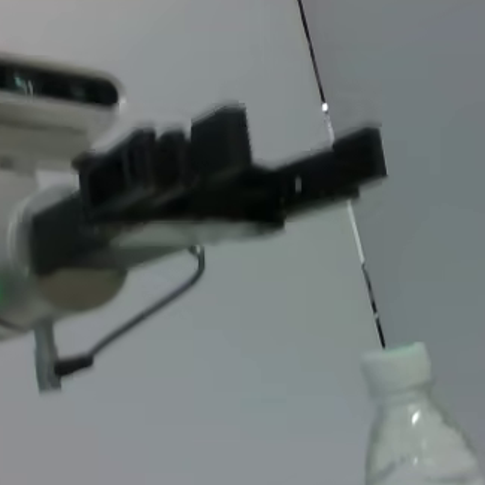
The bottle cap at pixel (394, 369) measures 2 cm across.
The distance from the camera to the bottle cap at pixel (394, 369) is 42 cm.
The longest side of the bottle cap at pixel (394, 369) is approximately 3 cm.
